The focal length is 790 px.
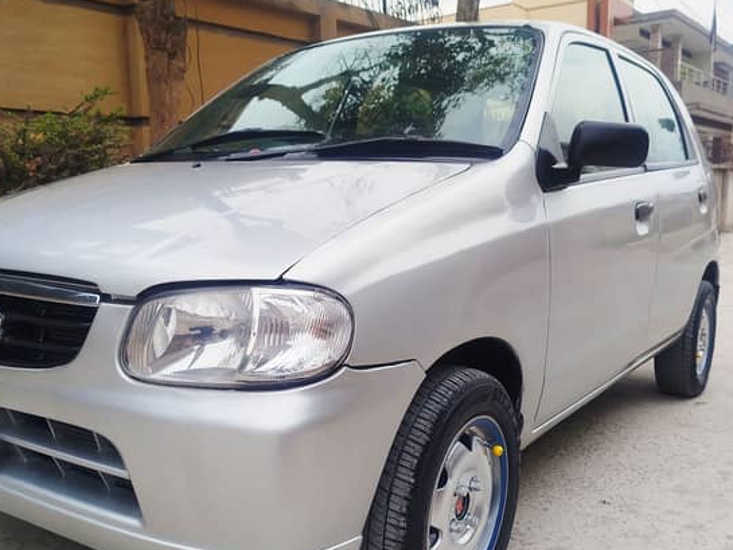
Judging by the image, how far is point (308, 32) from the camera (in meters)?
9.33

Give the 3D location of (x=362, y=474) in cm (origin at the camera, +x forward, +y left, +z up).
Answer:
(165, 1, -42)

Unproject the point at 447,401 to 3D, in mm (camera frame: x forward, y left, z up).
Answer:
(1844, -189, -296)

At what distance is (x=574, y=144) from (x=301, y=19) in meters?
7.39

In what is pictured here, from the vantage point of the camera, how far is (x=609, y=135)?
2391 mm

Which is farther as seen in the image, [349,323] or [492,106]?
[492,106]

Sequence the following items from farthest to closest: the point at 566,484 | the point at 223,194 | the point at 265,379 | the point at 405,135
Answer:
1. the point at 566,484
2. the point at 405,135
3. the point at 223,194
4. the point at 265,379

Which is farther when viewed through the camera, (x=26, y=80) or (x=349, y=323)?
(x=26, y=80)

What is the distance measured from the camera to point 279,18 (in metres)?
8.90

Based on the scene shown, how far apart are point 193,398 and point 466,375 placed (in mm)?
706

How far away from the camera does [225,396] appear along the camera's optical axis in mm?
1538

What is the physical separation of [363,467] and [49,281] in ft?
2.63

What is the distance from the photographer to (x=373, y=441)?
1665 millimetres

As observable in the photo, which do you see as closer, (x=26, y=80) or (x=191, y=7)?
(x=26, y=80)

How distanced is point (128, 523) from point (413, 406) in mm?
676

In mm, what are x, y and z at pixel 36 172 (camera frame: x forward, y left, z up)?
(4536, 1890, 584)

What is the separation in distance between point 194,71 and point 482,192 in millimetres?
6396

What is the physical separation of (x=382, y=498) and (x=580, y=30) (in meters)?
2.08

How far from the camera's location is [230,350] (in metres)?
1.58

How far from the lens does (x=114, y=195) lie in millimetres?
2168

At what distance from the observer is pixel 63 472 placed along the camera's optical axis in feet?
5.95

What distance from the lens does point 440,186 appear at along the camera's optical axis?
6.69 feet

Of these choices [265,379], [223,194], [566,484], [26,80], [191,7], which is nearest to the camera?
[265,379]
